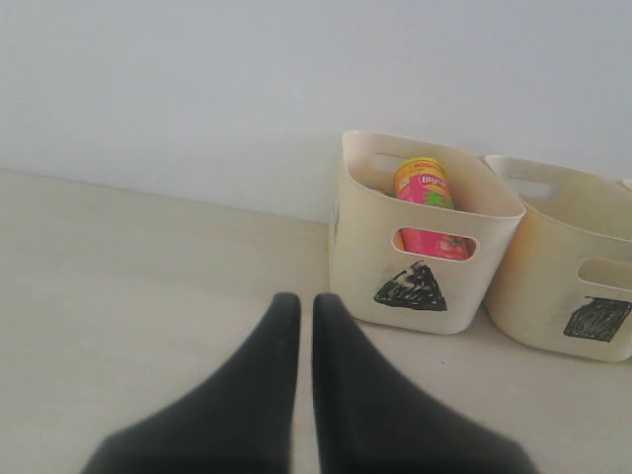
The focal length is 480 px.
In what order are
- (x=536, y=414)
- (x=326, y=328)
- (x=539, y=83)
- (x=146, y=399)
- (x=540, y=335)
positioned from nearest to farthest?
(x=326, y=328) < (x=146, y=399) < (x=536, y=414) < (x=540, y=335) < (x=539, y=83)

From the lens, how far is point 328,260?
0.589 metres

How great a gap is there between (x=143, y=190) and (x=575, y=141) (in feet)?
1.907

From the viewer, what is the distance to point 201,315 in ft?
1.476

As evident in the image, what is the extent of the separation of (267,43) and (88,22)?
0.690ft

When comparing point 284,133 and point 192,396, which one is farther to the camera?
point 284,133

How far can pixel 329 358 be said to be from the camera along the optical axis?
0.084 meters

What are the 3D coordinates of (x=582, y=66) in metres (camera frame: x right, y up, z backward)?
(0.326, 0.181, -0.597)

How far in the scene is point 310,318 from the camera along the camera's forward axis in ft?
0.357

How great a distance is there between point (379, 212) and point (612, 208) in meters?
0.355

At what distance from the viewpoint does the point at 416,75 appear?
603 mm

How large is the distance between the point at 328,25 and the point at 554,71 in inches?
11.11

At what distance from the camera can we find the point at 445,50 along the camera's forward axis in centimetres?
58.9

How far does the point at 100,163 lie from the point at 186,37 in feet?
0.687

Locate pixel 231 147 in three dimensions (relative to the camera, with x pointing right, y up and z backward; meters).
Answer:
(-0.109, 0.090, -0.644)

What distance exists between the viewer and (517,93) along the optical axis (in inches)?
24.14

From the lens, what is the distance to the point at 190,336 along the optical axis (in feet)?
1.382

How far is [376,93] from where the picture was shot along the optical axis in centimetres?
61.3

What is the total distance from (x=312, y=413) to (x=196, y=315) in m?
0.145

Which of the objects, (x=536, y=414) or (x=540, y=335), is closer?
(x=536, y=414)

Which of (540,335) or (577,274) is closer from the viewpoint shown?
(577,274)

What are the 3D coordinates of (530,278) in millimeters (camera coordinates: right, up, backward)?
(209, -61, -472)

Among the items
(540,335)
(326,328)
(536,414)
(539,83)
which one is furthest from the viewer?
(539,83)
